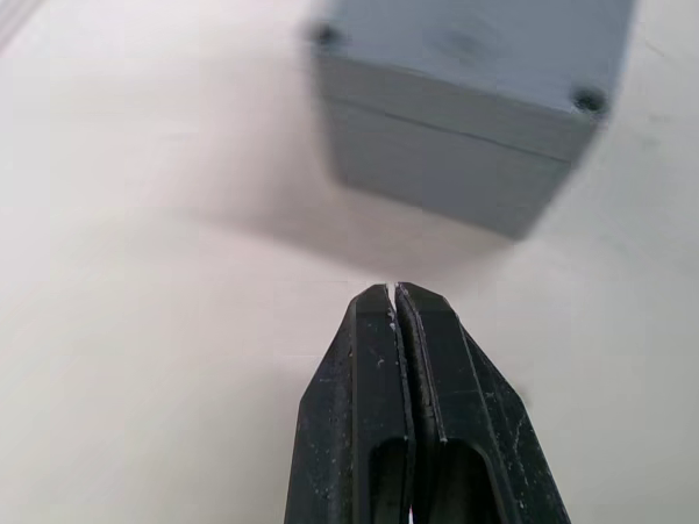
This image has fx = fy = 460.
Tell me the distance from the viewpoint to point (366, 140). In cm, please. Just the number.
12.7

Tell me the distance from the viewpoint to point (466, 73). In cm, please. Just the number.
9.9

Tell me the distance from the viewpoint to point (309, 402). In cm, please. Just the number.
6.5

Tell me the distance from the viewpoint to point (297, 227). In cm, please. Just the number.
14.5

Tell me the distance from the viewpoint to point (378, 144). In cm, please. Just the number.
12.7

